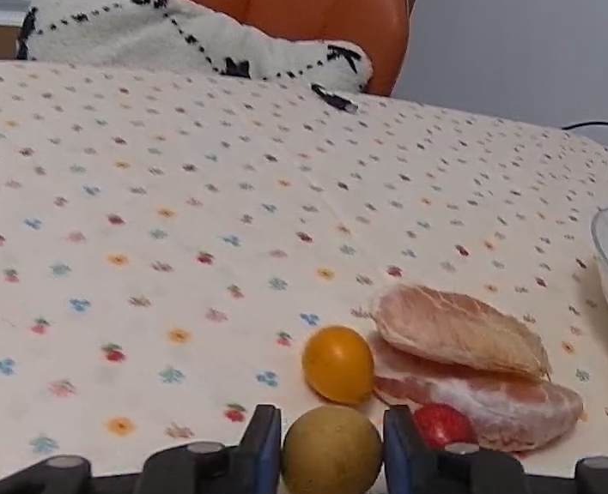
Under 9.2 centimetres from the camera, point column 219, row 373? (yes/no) No
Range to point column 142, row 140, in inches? The camera is 14.1 inches from point column 142, row 140.
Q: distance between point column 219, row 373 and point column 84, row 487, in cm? Close to 12.0 centimetres.
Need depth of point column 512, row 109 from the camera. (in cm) Looks like 144.5 centimetres.
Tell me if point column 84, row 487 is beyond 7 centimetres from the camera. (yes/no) Yes
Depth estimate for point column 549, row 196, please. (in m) It's about 0.450 metres away.
